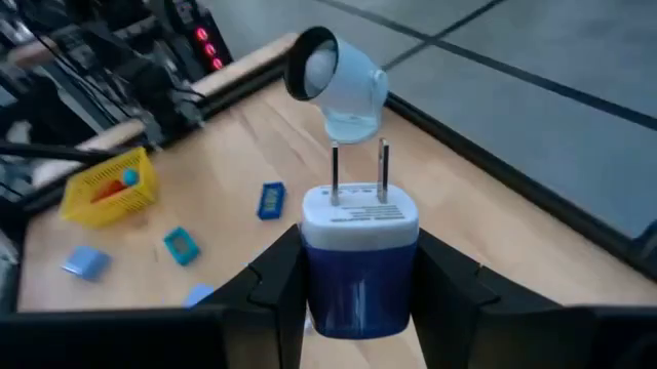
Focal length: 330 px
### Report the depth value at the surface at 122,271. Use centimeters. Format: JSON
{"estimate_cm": 53.1}

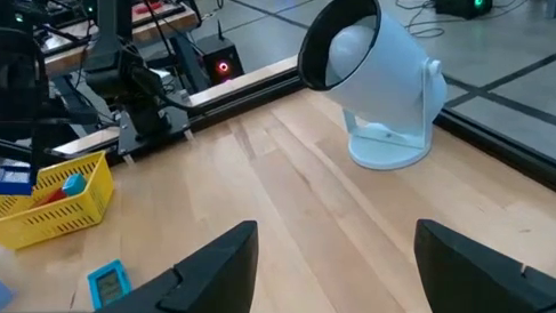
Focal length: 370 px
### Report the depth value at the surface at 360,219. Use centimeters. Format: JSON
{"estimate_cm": 37.8}

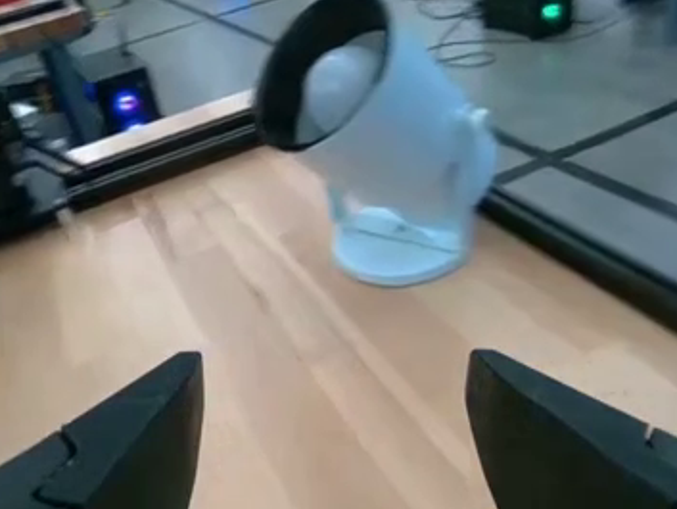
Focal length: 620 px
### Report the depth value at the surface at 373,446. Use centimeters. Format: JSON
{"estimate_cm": 33.7}

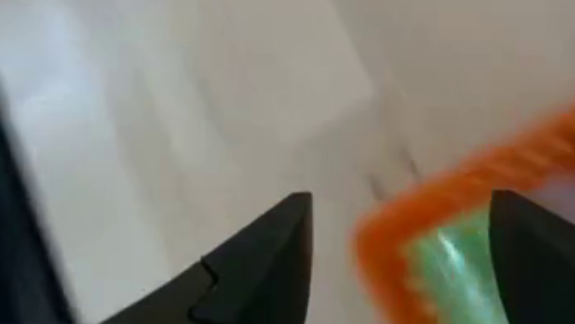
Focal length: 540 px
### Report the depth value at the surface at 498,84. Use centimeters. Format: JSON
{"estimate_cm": 16.4}

